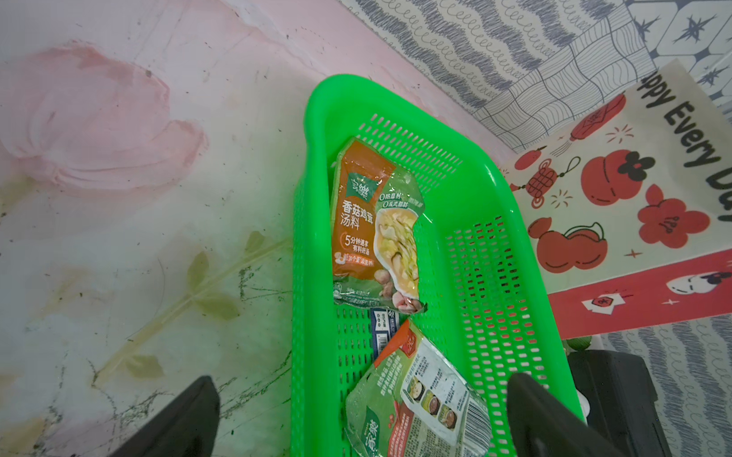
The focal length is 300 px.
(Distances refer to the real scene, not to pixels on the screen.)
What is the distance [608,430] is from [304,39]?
644 millimetres

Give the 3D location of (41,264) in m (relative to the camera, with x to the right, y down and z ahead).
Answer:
(-0.175, 0.018, 0.160)

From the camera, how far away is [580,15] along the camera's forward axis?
481 mm

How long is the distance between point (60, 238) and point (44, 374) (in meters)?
0.067

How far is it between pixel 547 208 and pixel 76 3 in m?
0.448

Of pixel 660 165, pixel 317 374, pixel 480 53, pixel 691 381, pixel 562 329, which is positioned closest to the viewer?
pixel 317 374

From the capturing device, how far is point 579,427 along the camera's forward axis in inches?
2.82

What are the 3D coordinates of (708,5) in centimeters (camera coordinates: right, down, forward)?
(53.6, -32.8, 46.7)

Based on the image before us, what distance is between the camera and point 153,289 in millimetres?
188

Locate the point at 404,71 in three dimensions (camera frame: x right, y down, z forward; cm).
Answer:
(6.4, -24.4, 49.4)

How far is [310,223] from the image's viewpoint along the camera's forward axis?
0.162 m

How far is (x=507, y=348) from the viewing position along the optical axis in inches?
12.05

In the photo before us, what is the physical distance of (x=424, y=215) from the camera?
376 mm

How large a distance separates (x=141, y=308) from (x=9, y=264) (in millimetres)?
62

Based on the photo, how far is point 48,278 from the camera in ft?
0.526

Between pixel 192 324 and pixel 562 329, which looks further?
pixel 562 329

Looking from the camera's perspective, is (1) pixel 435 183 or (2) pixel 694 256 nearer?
(2) pixel 694 256

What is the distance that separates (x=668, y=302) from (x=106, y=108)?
1.641 ft

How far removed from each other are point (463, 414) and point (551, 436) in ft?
0.774

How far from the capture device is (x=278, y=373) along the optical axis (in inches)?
8.56

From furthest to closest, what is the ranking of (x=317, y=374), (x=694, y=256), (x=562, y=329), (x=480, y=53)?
(x=480, y=53), (x=562, y=329), (x=694, y=256), (x=317, y=374)

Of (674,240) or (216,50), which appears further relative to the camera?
(216,50)

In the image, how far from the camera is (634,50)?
1.736ft
